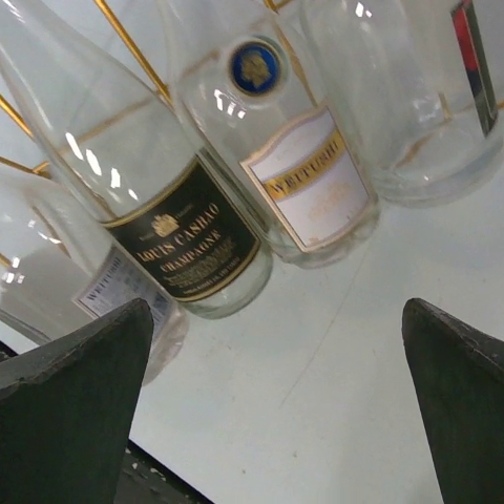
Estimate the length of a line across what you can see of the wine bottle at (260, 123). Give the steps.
Real size ≈ 7.2 cm
Endpoints: (212, 146), (325, 94)
Size in pixels = √((325 − 212)² + (146 − 94)²) = 124 px
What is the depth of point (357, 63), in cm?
26.6
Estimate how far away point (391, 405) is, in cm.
34.7
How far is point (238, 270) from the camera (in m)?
0.31
